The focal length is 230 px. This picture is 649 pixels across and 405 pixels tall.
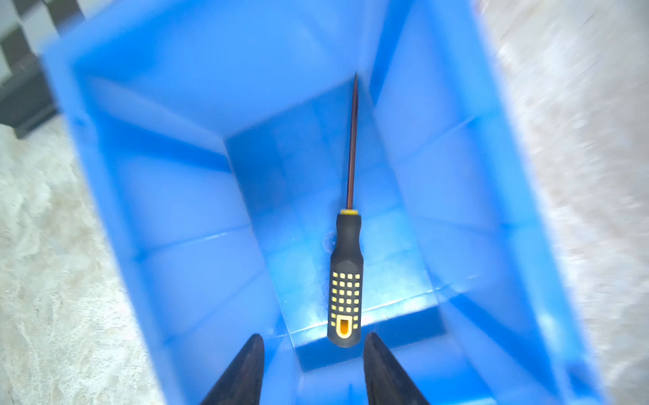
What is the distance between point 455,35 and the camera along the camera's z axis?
8.1cm

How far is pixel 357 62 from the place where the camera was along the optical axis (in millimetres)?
160

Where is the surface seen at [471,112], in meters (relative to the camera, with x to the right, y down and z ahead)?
(0.056, -0.033, 0.082)

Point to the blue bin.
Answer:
(176, 210)

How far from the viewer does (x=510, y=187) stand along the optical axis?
0.08m

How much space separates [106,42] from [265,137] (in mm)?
105

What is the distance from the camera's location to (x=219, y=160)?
18.0cm

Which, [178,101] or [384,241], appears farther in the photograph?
[384,241]

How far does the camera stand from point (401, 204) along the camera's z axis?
177 millimetres

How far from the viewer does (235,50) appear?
0.11m

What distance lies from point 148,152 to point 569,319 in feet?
0.63

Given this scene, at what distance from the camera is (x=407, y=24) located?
3.88 inches

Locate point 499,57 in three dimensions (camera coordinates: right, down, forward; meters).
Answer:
(0.132, -0.103, 0.164)

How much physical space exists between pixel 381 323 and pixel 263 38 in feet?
0.65

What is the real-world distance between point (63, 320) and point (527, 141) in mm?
451

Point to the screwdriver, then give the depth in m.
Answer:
(345, 280), 0.164 m

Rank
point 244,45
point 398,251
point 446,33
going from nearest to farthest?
point 446,33 < point 244,45 < point 398,251

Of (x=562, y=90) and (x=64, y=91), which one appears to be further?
(x=562, y=90)

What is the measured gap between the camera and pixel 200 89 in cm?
12.8
